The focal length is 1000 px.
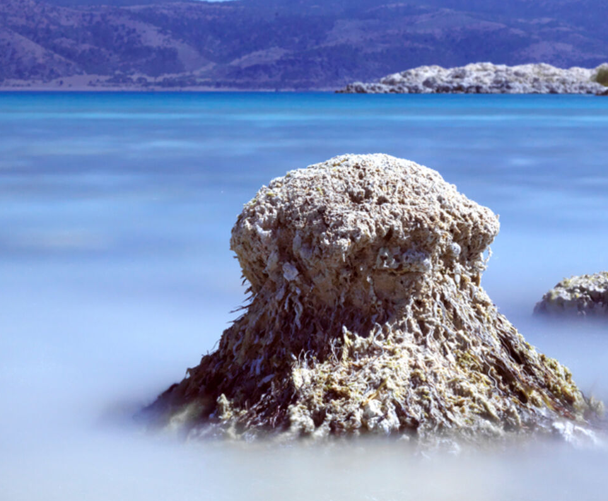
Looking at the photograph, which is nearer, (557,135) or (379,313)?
(379,313)

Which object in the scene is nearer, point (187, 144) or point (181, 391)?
point (181, 391)

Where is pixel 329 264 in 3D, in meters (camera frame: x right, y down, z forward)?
(0.10, 0.05, 3.88)

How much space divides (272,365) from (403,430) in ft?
2.05

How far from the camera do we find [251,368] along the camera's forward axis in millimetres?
4045

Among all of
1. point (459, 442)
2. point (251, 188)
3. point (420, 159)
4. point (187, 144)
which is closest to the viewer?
point (459, 442)

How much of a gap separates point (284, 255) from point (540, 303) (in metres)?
2.37

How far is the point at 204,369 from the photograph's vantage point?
4311 mm

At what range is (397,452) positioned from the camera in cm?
355

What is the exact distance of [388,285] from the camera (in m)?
3.96

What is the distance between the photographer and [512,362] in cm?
403

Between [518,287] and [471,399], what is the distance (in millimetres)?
3148

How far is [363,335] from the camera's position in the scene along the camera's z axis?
3915 mm

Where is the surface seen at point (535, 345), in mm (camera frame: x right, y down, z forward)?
(1211, 500, 5197)

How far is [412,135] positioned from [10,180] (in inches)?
633

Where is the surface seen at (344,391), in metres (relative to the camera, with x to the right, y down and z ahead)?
(0.15, 0.52, 3.71)

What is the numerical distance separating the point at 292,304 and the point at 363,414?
1.99 feet

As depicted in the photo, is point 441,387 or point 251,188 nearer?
point 441,387

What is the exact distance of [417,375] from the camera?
3.78m

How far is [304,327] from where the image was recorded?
4005 millimetres

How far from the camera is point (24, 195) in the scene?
13.5 meters

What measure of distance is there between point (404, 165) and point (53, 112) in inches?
1818

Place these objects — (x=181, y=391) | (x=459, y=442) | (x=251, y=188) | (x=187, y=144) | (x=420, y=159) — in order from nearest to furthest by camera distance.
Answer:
(x=459, y=442) < (x=181, y=391) < (x=251, y=188) < (x=420, y=159) < (x=187, y=144)
